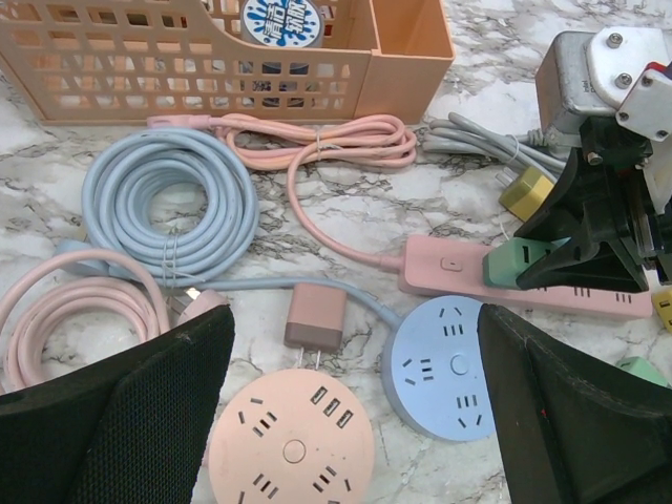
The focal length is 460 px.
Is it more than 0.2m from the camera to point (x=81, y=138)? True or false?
True

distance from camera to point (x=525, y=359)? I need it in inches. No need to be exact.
4

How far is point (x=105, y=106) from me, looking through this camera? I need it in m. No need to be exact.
0.37

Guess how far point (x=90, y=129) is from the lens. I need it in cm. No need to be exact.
39

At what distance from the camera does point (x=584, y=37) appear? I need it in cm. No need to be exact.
17

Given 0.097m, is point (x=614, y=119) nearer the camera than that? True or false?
False

